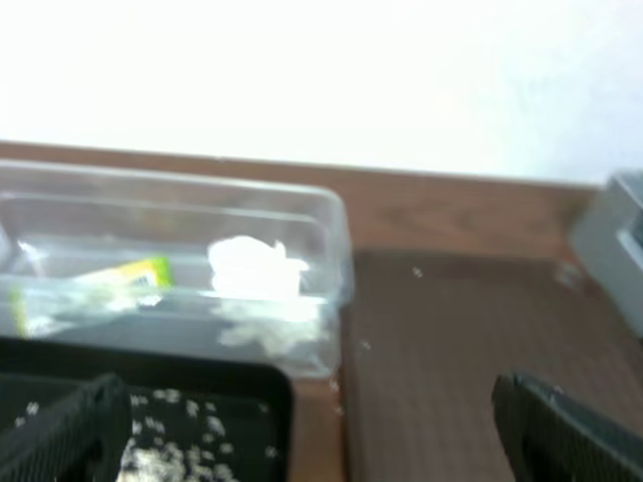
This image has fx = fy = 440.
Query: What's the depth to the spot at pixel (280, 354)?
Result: 37.0 cm from the camera.
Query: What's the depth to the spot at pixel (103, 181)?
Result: 39.1 cm from the camera.
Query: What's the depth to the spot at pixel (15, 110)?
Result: 52.9 cm from the camera.
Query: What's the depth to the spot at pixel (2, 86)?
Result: 50.7 cm from the camera.
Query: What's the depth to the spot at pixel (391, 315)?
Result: 43.2 cm from the camera.
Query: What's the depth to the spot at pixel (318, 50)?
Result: 50.5 cm from the camera.
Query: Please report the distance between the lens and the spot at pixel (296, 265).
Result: I'd estimate 44.0 cm.
